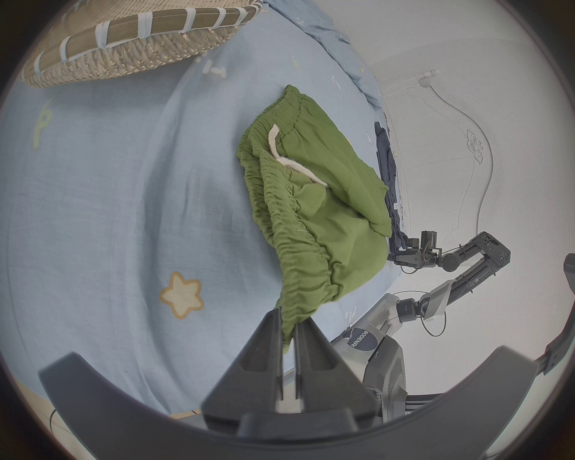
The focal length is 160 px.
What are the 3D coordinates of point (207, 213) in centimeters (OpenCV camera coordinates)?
(-6.9, -1.5, 12.4)

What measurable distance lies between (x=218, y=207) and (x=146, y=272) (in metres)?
0.079

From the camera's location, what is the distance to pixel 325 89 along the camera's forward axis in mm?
294

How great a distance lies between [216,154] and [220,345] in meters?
0.180

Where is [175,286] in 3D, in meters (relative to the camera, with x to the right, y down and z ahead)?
(-0.088, 0.044, 0.102)

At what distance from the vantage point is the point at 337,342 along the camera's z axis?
0.853ft

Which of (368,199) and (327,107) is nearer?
(368,199)

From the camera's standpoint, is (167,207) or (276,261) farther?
(276,261)

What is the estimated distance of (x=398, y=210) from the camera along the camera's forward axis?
2.368ft

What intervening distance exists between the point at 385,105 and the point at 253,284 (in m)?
1.486

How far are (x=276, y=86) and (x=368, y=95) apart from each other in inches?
29.27

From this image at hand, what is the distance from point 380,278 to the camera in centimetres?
44.5

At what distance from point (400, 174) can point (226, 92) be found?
1096 millimetres

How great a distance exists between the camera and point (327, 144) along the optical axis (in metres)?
0.186

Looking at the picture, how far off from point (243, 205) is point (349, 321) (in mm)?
312

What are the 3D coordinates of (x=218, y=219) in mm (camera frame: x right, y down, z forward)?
(-61, -9, 131)

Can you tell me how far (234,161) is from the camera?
0.468ft

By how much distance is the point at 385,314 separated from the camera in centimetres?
42.5

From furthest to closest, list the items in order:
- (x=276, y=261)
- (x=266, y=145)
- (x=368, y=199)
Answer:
(x=368, y=199), (x=276, y=261), (x=266, y=145)

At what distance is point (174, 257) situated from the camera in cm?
10.4

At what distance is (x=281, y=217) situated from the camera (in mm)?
104

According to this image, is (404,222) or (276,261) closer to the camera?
(276,261)

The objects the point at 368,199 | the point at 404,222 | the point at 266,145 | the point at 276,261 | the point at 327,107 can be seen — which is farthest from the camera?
the point at 404,222
